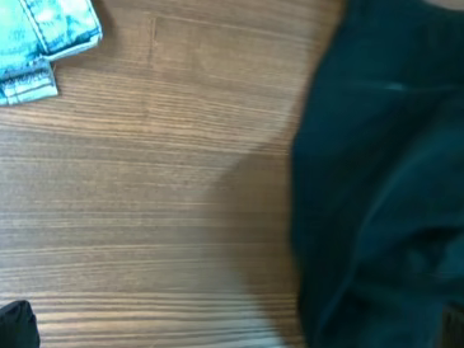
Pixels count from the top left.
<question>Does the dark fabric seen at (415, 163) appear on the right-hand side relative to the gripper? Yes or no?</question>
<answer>yes</answer>
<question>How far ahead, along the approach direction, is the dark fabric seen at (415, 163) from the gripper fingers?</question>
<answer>29.9 centimeters</answer>
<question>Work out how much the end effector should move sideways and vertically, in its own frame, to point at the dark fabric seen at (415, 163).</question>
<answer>17.2 centimeters right, then 9.4 centimeters down</answer>
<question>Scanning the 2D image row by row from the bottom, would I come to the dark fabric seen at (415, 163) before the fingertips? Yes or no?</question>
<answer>no</answer>
